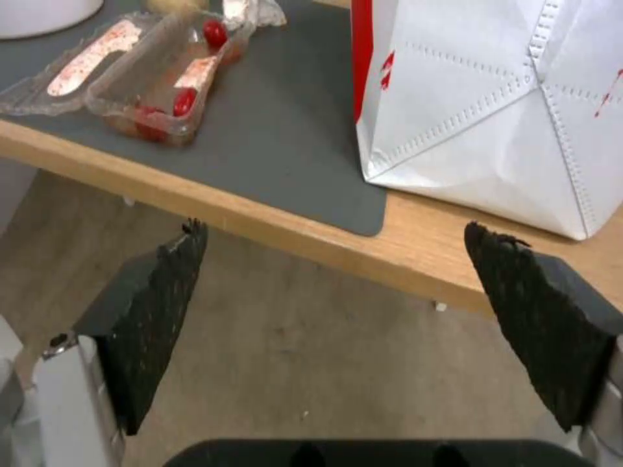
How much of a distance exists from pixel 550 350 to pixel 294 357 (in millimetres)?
857

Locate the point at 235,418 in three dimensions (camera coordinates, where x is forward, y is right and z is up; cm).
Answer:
(80.2, -19.6, -35.3)

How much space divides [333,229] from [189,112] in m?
0.162

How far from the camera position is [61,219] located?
1.171 m

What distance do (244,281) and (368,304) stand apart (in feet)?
1.340

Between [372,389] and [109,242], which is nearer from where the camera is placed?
[372,389]

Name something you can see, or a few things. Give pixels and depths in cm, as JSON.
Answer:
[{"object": "bag", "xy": [493, 110], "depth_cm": 23.3}]

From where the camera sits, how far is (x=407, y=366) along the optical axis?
0.915 m

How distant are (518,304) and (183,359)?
918 mm

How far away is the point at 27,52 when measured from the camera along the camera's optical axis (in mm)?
381

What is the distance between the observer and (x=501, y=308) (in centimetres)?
10.2

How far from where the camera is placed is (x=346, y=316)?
0.986 meters

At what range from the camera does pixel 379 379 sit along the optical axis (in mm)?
886

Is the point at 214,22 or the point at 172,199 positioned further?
the point at 214,22

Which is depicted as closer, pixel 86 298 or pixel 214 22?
pixel 214 22

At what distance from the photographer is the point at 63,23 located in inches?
15.94

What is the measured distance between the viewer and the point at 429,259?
10.08 inches

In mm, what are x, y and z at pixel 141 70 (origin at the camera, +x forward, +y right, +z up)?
(352, -192, 138)
